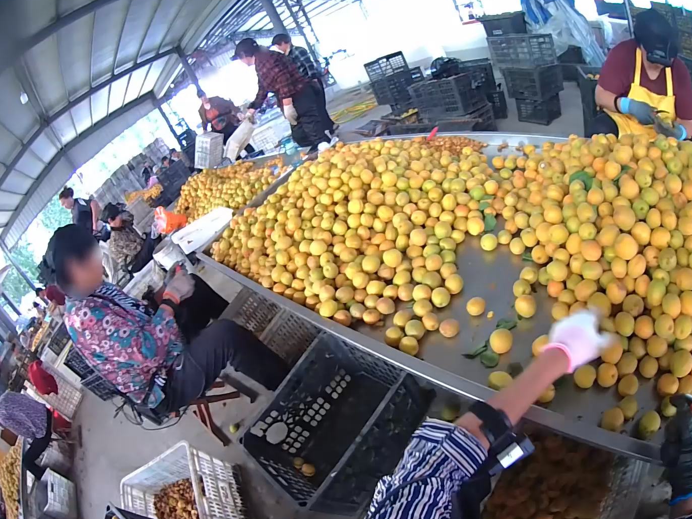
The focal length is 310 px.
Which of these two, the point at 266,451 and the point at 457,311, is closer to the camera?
the point at 457,311

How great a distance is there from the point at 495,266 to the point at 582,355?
43.1 cm

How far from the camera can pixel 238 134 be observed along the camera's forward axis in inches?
94.47

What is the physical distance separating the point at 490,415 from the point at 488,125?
2418mm

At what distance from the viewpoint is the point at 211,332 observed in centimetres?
83.9

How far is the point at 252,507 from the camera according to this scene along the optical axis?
32.42 inches

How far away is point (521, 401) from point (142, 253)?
306.7 centimetres

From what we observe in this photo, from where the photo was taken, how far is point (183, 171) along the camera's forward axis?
11.283ft

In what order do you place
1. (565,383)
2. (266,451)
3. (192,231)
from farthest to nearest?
(192,231)
(266,451)
(565,383)

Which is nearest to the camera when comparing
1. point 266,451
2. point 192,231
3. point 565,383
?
point 565,383

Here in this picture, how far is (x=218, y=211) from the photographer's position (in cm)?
170.3

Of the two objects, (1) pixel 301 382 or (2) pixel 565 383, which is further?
(1) pixel 301 382

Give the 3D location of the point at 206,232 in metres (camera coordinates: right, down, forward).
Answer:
(-0.756, -0.154, 1.562)

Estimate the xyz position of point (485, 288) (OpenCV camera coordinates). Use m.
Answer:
(0.332, 0.066, 0.683)

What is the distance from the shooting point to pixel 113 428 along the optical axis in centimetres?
134.4

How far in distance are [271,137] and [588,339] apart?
3811mm

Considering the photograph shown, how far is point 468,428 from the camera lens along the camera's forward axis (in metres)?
0.304

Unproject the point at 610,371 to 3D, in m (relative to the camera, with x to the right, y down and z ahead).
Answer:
(0.454, 0.186, 0.361)

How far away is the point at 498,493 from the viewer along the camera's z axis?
22.12 inches

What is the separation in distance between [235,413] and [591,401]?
134.2cm

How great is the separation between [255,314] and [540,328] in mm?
1217

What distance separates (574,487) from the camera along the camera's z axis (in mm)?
439

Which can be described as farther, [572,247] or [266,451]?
[266,451]
